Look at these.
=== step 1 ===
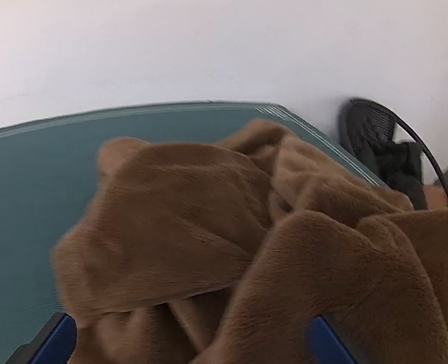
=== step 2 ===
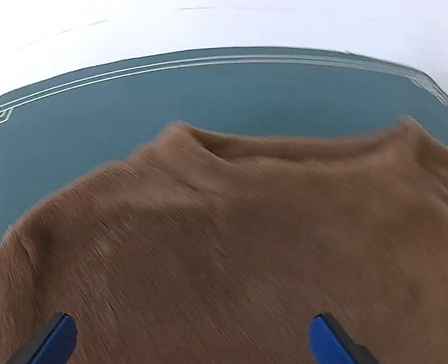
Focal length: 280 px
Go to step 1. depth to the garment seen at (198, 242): 17.4 cm
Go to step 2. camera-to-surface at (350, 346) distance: 7.4 cm
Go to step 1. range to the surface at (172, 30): 43.8 cm
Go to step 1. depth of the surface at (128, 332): 14.0 cm
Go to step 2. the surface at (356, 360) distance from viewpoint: 6.7 cm
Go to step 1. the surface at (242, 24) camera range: 48.2 cm
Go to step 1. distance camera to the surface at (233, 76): 55.4 cm
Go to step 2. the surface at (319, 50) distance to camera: 38.7 cm
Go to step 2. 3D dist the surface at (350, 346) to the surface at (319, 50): 42.2 cm
